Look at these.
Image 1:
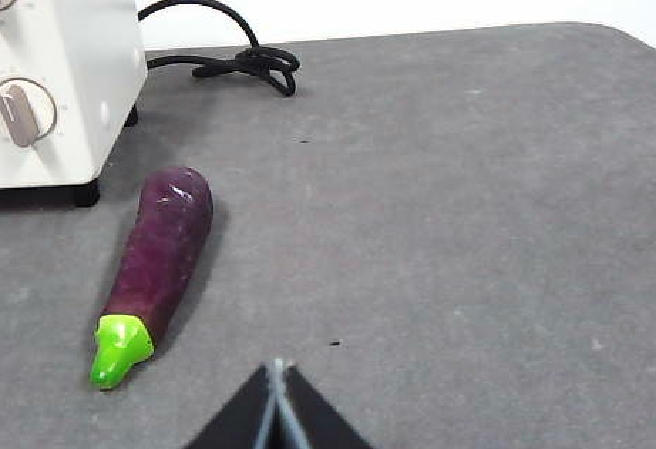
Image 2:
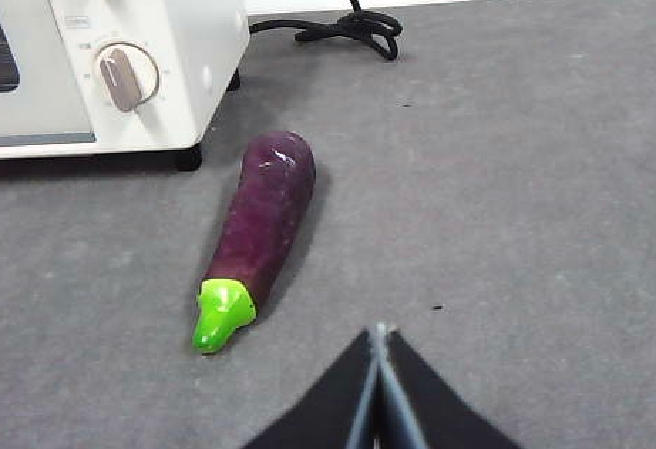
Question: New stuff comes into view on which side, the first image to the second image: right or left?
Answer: left

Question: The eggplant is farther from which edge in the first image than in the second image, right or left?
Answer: right

